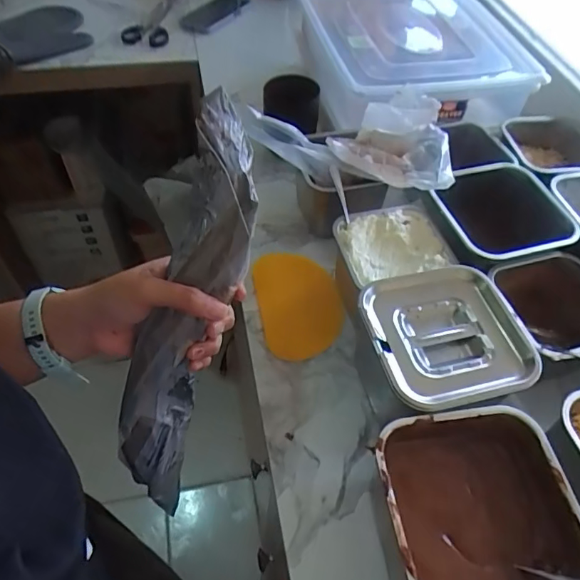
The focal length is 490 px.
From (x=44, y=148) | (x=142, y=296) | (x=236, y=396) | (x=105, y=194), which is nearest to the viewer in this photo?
(x=142, y=296)

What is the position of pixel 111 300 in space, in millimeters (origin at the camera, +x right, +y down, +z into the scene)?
(-131, 8, 360)

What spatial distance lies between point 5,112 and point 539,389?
1153 millimetres

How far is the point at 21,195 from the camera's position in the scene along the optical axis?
118.1 cm

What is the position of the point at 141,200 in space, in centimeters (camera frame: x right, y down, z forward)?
(-34.9, -21.0, 115.6)

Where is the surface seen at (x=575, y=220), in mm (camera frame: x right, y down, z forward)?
(312, -76, 538)

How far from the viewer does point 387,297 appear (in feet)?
1.546

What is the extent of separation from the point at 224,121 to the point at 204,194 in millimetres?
59

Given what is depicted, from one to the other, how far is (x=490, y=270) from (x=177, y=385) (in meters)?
0.333

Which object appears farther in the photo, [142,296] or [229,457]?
[229,457]

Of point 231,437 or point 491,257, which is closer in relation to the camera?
point 491,257

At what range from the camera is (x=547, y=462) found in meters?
0.393

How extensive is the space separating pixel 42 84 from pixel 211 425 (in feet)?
2.921

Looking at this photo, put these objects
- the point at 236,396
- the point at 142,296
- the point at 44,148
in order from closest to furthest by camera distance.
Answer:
the point at 142,296, the point at 44,148, the point at 236,396

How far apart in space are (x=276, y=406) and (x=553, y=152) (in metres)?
0.565

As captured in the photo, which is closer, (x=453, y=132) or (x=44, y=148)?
(x=453, y=132)

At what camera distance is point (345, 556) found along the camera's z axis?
46.7 cm

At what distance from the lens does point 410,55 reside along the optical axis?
69.1 centimetres

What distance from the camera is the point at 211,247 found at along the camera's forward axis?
0.351 meters

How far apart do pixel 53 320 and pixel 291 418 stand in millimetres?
249

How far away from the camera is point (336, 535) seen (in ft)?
1.548

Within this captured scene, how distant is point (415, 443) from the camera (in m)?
0.414

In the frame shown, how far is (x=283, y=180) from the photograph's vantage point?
0.733m
